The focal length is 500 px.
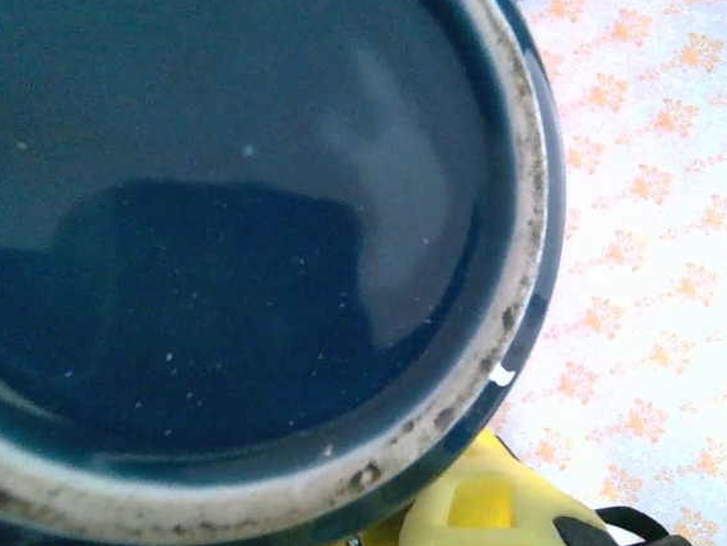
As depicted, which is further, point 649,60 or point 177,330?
point 649,60

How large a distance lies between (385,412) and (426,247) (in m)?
0.024

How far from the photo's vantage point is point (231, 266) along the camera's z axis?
0.068 meters

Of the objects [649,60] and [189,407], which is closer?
[189,407]

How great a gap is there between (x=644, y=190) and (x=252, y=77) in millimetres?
711

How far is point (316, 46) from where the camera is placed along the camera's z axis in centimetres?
7.1

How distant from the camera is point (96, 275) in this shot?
2.56 inches

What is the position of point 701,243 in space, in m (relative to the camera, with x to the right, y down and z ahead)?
(0.440, -0.038, 0.635)

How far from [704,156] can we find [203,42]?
0.752 meters

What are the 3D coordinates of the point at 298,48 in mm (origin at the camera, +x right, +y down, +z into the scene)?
(-9, -32, 71)

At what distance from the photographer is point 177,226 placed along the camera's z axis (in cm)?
6.8

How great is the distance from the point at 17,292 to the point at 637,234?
2.372 feet

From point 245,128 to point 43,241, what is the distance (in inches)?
1.17

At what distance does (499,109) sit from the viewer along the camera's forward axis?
7.0cm

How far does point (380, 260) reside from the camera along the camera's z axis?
0.071 m

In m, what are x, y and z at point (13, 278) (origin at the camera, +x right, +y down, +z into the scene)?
(-0.044, 0.001, 0.062)

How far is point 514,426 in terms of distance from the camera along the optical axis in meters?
0.676

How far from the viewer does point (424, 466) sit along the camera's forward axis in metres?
0.063

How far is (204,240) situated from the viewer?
68 millimetres

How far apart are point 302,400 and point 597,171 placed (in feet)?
2.326
